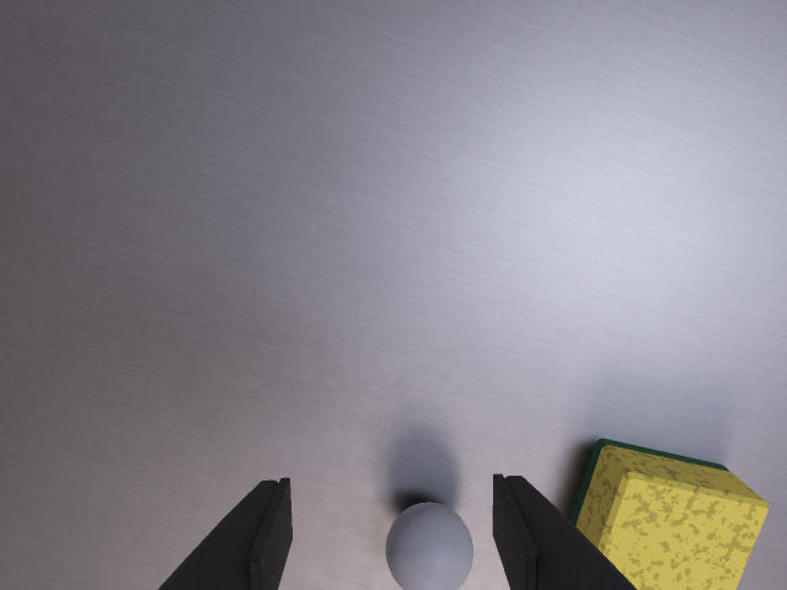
Input: I'm aiming for the sponge at (668, 518): left or right from here? Tell me briefly.
Output: Should be right.
Input: So is the ball at (429, 548) left of the fingers, or right of them? Tell me briefly.
Output: Right, no doubt.
Input: Tell me how much farther the gripper must advance to line up with the spot at (352, 536). Tell me briefly.
Output: Still 12.4 cm.
Input: Tell me the end-effector-frame translation to the spot at (35, 582). Tell me briefly.
Output: 17.9 cm left, 11.3 cm down and 12.7 cm forward, gripper frame.
Input: Tool tip moves 4 cm along its heading. Still short of the ball at (429, 548) afterwards? Reply YES or NO.
Output: YES
Input: left or right of the gripper, the spot at (352, 536)? Tell me briefly.
Output: Going by the photo, left.
